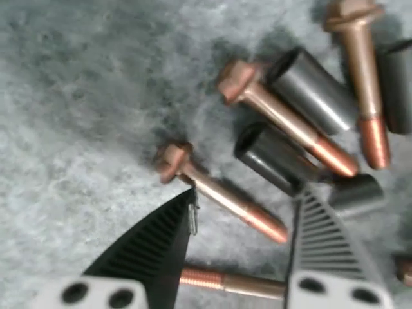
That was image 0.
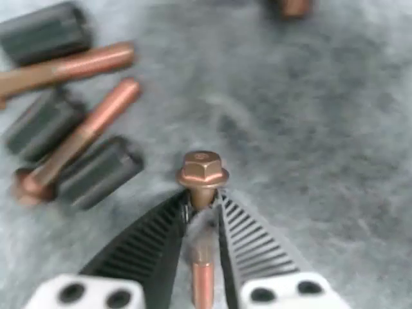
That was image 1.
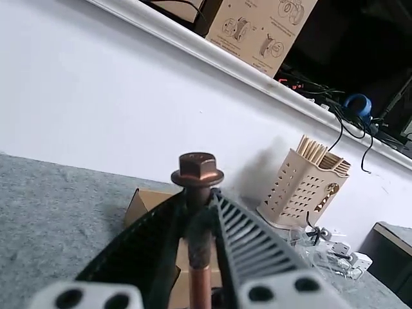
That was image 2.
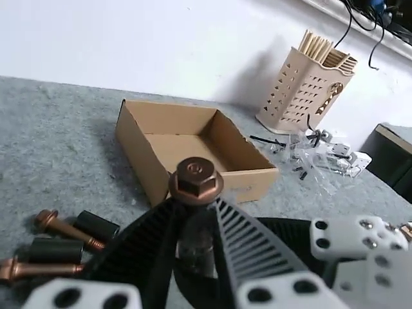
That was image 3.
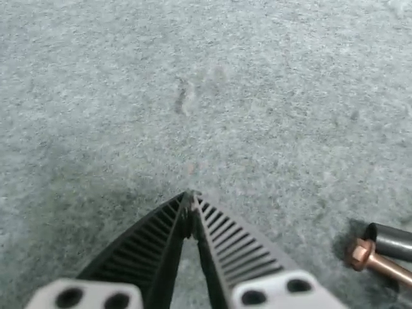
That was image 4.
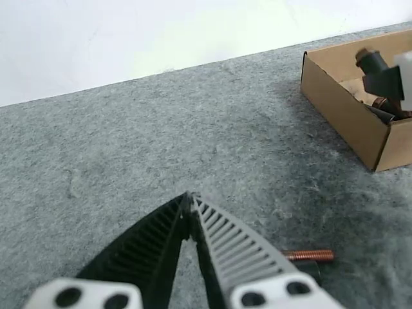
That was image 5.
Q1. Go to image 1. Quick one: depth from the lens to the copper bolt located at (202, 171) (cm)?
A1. Its depth is about 10.1 centimetres.

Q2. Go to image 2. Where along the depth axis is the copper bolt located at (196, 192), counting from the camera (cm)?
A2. The depth is 11.0 centimetres.

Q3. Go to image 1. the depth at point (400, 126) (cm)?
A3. Estimated at 10.7 centimetres.

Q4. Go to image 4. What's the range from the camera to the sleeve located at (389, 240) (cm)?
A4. Around 17.1 centimetres.

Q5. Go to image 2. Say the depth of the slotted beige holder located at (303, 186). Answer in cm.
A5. I'd say 58.9 centimetres.

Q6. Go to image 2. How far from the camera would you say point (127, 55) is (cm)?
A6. It's about 42.6 centimetres away.

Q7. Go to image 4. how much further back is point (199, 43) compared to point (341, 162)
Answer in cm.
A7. Just about 8.6 centimetres.

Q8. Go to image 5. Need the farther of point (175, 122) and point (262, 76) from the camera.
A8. Point (262, 76) sits farther back.

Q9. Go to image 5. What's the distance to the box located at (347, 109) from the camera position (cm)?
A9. It's 26.7 centimetres away.

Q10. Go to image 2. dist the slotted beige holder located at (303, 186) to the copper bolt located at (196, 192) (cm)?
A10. roughly 52.2 centimetres

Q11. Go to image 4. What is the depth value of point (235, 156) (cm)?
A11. 22.1 centimetres, roughly.

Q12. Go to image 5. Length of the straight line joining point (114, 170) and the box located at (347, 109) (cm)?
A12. Best guess: 23.2 centimetres.

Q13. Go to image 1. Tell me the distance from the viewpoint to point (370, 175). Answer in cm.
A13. 11.2 centimetres or so.

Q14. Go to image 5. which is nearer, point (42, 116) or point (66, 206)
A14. Point (66, 206), by the look of it.

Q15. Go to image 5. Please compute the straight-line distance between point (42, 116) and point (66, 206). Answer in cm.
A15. Roughly 18.4 centimetres.

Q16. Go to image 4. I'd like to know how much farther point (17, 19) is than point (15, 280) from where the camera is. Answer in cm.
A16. It's 16.3 centimetres deeper.

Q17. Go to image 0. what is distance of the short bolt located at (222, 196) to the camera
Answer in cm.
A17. The camera is 12.3 centimetres from the short bolt located at (222, 196).

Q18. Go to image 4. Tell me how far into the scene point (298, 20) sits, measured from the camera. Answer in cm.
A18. I'd estimate 31.8 centimetres.

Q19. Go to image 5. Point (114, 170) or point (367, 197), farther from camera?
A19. Point (114, 170) lies farther out.

